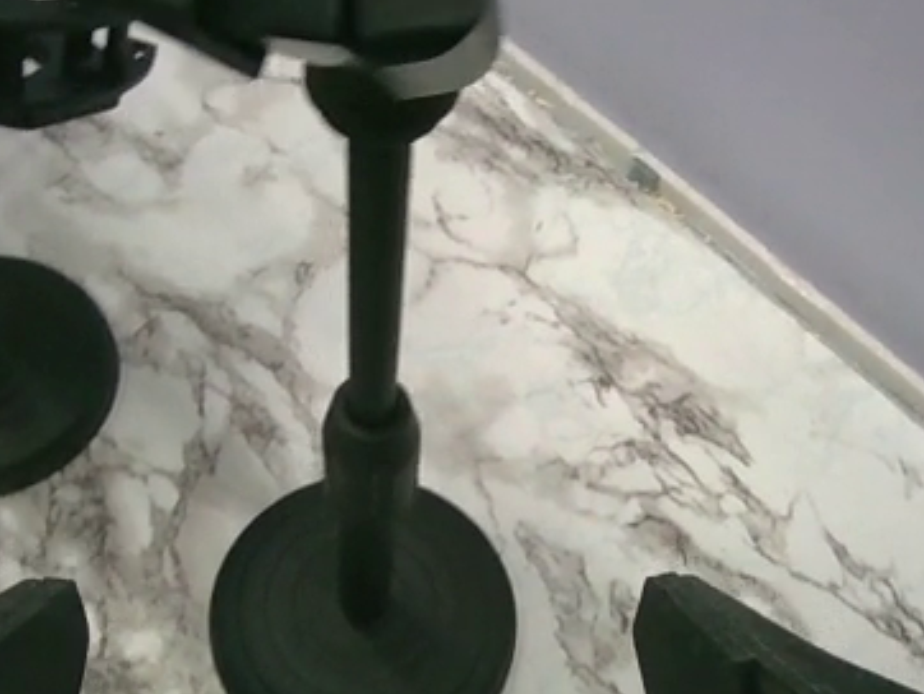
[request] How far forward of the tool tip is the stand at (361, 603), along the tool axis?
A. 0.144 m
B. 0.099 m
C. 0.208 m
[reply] B
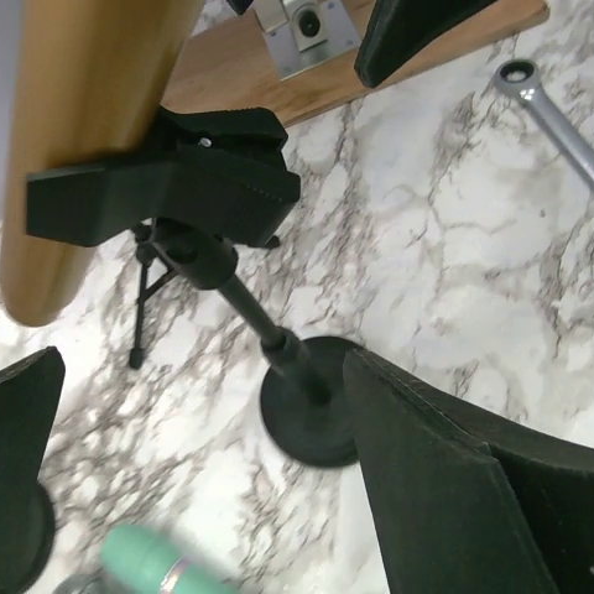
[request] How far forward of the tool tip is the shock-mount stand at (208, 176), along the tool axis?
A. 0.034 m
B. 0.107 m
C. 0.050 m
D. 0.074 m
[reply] A
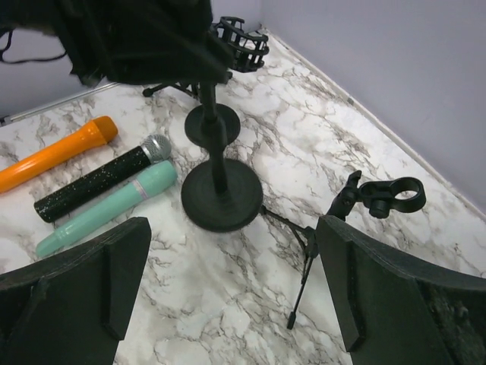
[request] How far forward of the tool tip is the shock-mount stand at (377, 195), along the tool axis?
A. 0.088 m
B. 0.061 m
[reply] A
